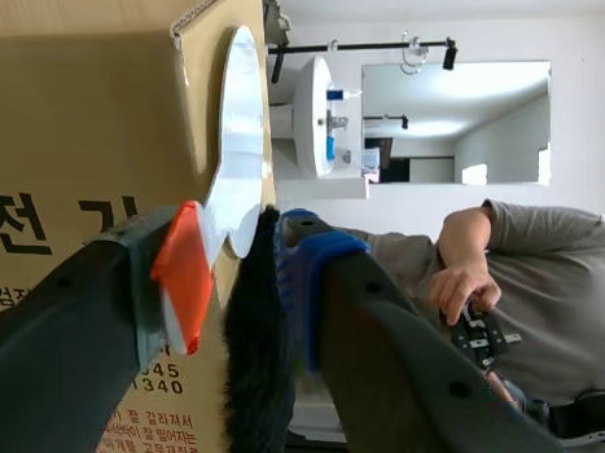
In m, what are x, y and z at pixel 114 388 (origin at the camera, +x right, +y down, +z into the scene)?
(-0.032, 0.027, 0.085)

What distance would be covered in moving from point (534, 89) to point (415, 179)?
27.00 inches

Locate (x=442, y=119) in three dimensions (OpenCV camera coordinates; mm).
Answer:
(738, -567, 2694)

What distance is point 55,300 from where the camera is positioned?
0.234ft

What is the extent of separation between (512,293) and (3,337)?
100.8cm

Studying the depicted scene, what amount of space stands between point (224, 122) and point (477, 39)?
96.02 inches

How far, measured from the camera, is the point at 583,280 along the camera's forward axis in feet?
3.100

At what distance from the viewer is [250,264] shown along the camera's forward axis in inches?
6.41

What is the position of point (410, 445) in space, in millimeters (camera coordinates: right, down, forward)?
(14, 28, 66)

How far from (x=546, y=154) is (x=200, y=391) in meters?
2.425

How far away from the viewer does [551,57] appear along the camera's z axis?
2.240 meters

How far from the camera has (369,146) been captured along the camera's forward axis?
2.580 m

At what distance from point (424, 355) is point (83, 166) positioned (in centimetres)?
8.9

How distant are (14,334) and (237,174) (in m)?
0.081

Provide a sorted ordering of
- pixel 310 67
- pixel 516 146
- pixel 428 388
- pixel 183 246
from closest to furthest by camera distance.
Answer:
pixel 428 388 → pixel 183 246 → pixel 310 67 → pixel 516 146

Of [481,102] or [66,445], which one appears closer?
[66,445]

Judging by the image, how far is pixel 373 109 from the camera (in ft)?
8.826

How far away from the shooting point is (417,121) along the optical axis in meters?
2.692

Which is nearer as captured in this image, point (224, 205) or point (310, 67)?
point (224, 205)

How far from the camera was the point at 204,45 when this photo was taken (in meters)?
0.119

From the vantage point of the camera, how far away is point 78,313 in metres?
0.072

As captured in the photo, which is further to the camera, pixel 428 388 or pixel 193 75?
pixel 193 75

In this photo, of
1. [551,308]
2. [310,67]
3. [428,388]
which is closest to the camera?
[428,388]
